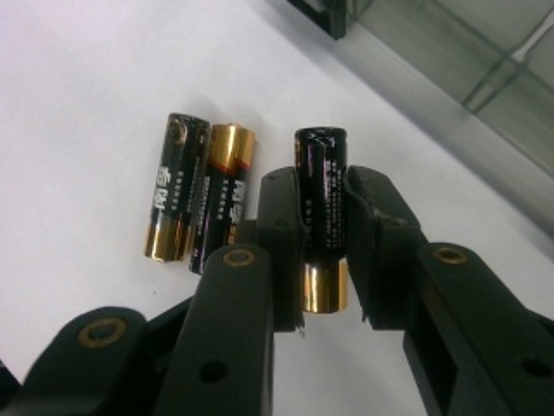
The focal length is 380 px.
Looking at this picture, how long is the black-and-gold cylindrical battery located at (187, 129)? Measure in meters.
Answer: 0.05
